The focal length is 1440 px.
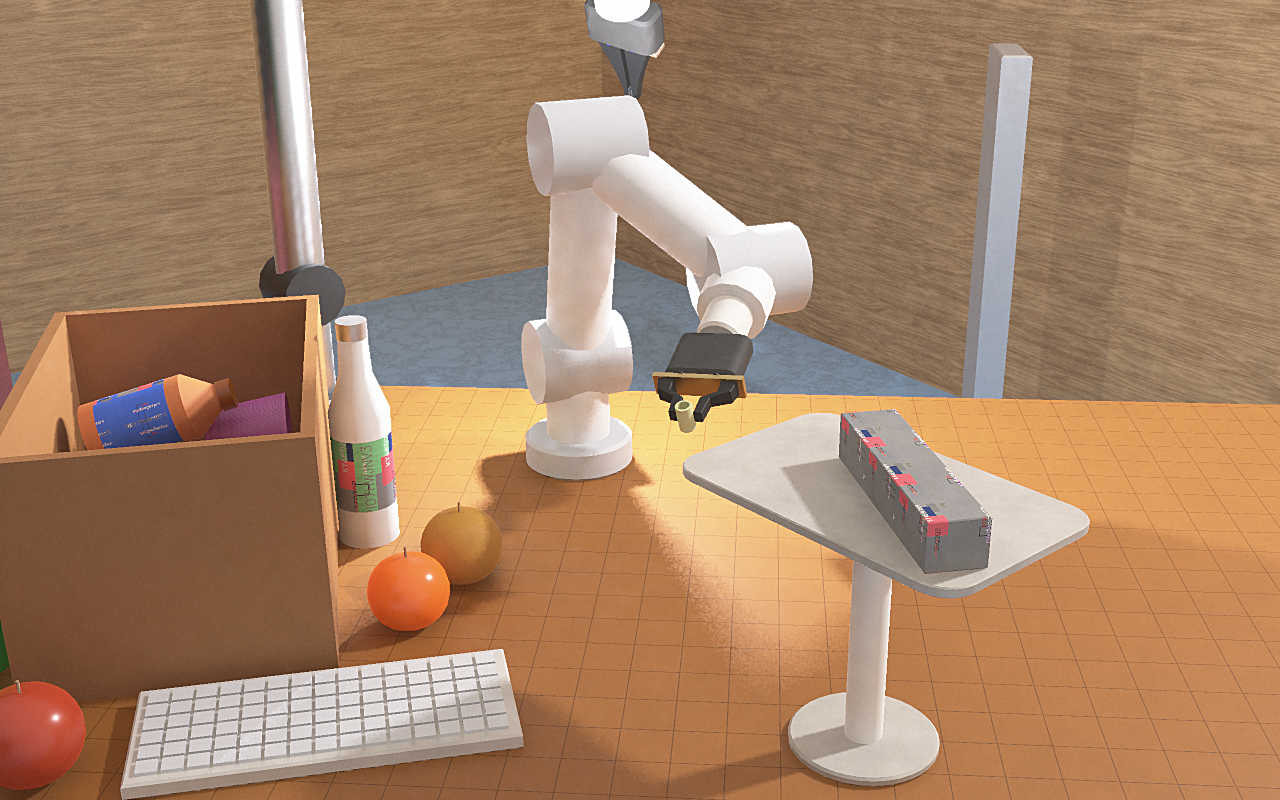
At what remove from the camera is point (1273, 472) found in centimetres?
159.0

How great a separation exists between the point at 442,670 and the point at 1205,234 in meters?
2.66

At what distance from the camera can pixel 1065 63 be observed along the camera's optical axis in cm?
355.8

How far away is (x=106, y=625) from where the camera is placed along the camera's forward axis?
1179 millimetres

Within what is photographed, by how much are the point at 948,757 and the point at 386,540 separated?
2.010 ft

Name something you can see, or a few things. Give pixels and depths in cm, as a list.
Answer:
- bottle (155, 413): 136.6 cm
- cap (685, 416): 129.2 cm

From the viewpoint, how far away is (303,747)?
1108mm

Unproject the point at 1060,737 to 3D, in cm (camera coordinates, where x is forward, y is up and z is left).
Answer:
(113.9, -26.6, -33.2)

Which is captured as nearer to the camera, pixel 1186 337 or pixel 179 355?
pixel 179 355

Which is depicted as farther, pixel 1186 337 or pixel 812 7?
pixel 812 7

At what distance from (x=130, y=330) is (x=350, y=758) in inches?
22.85

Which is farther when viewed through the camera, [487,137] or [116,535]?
[487,137]

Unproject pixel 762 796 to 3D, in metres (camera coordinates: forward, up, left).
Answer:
(1.074, -0.295, -0.091)

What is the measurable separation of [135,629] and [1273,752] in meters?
0.91

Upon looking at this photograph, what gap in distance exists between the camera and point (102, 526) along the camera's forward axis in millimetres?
1147

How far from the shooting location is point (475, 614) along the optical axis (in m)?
1.32

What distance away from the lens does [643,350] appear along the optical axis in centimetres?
450.9

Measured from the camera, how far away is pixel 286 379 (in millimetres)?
1515
